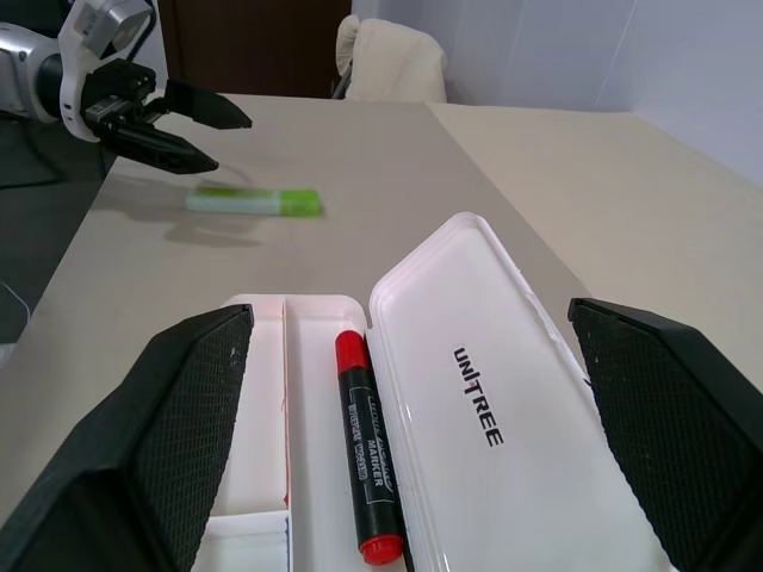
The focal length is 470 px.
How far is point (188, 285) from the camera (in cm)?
33.1
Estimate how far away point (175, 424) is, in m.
0.065
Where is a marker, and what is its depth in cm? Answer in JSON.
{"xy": [370, 462], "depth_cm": 21.7}
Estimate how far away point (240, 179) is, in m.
0.461
